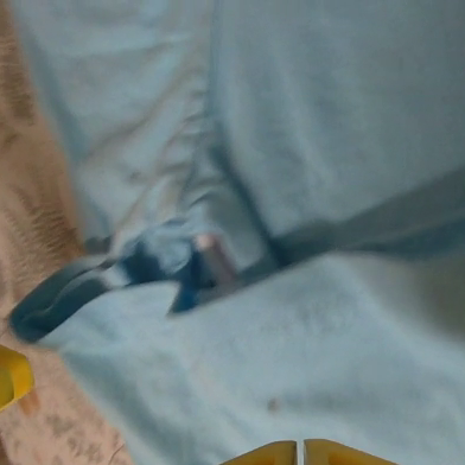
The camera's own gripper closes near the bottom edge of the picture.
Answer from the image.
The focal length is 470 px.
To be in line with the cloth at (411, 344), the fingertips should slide 3 cm to the right.
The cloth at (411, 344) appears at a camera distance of 13 cm.
